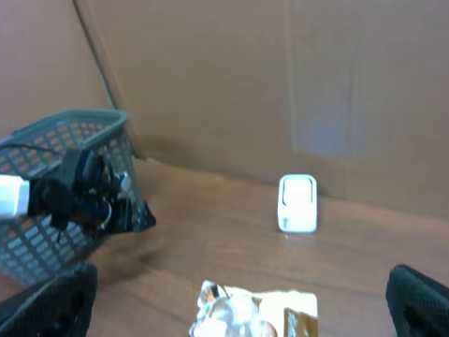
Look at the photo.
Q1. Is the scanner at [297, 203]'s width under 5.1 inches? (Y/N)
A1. Y

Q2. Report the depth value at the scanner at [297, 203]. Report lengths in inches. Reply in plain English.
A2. The camera's distance to the scanner at [297, 203] comes out to 28.4 inches.

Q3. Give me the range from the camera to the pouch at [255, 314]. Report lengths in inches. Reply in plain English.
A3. Relative to the camera, the pouch at [255, 314] sits at a depth of 21.7 inches.

